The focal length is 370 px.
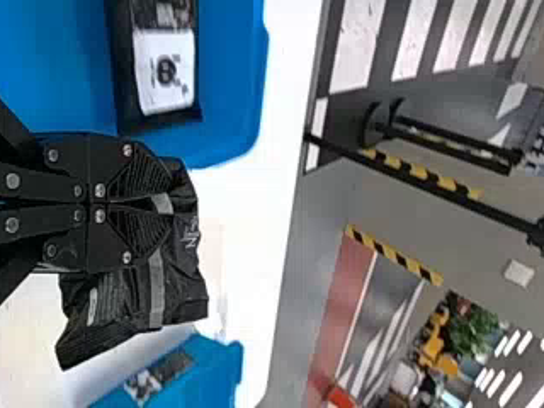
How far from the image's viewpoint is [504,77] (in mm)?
5016

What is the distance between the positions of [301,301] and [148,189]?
2.827 meters

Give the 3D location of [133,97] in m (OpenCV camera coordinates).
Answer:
(-0.117, -0.090, 0.314)

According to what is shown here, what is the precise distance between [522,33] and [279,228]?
581.2 centimetres

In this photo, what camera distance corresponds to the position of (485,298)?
90.13 inches

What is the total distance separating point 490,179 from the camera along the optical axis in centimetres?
233.9

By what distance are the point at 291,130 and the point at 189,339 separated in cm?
35.4

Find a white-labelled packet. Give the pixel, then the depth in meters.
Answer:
(167, 73), 0.323 meters

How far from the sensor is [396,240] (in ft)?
8.547

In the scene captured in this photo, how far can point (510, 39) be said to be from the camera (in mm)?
4386

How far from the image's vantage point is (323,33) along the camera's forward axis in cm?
170.9

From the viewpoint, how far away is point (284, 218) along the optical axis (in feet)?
2.093

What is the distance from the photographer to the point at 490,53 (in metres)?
3.968

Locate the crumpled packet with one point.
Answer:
(182, 284)

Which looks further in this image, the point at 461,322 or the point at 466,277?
the point at 461,322

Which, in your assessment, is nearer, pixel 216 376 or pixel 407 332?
pixel 216 376

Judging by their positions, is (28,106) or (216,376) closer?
(28,106)

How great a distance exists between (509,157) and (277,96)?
2211mm

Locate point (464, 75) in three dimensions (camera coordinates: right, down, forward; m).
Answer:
(1.961, -1.307, 3.628)
